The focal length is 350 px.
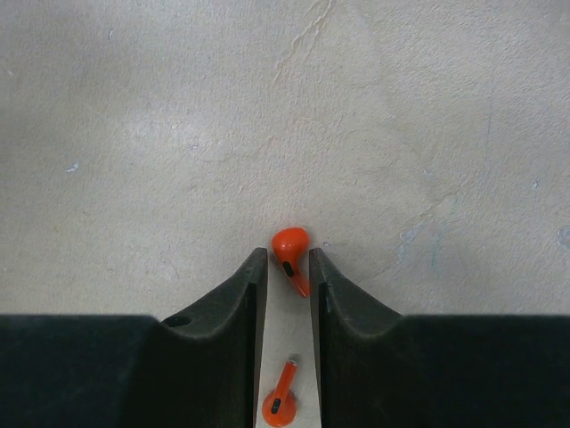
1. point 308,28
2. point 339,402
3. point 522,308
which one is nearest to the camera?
point 339,402

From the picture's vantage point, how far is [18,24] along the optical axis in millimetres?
142

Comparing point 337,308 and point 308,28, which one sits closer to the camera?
point 337,308

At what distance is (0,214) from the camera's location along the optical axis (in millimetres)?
159

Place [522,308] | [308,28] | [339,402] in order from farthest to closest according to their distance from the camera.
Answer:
[522,308] > [308,28] > [339,402]

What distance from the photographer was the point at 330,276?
4.20 inches

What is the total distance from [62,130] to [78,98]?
1.6 centimetres

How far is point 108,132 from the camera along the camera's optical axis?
150 mm

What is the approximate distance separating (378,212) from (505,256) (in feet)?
0.199

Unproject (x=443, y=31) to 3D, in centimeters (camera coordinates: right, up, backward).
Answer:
(6.1, 7.4, -13.7)

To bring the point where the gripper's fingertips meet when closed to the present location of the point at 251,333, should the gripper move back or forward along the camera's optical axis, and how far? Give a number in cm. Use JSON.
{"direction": "back", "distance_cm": 6.0}

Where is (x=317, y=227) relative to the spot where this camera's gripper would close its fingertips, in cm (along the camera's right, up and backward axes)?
(1.3, 1.2, -0.6)

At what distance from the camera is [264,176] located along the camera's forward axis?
0.152 meters

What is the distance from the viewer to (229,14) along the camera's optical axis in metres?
0.139

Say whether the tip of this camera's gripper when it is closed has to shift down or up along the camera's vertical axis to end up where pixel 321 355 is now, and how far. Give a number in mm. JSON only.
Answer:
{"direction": "down", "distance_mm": 22}

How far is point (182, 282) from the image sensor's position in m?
0.163

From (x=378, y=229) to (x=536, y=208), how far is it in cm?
6.9

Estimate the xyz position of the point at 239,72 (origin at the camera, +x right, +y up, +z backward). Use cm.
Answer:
(-2.1, 6.0, -14.3)

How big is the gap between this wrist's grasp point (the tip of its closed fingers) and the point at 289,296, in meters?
0.024

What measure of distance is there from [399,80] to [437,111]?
20 mm

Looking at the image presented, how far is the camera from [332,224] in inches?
6.09

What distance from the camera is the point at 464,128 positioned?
144 mm

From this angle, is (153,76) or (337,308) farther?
(153,76)

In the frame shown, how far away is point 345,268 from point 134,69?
0.408ft

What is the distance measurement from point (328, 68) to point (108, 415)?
0.140m

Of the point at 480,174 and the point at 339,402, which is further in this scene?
the point at 480,174

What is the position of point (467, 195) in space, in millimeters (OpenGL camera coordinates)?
(76, 10, -150)
